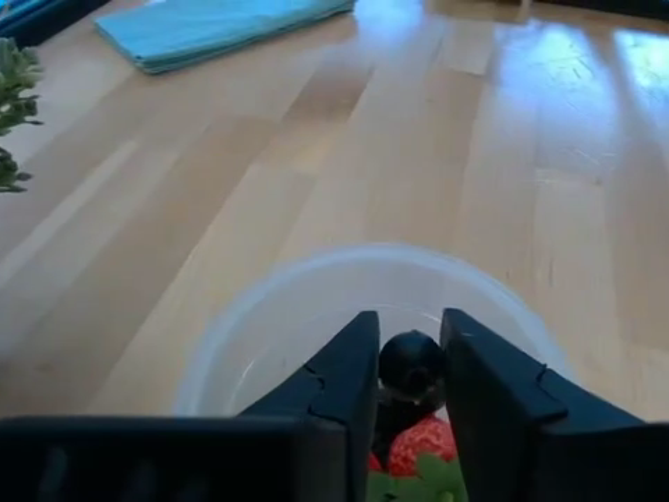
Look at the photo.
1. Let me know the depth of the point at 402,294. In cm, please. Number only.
15.5
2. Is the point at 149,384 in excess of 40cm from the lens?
No
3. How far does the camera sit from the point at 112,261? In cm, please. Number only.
25.8
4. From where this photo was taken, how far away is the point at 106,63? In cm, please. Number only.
39.7
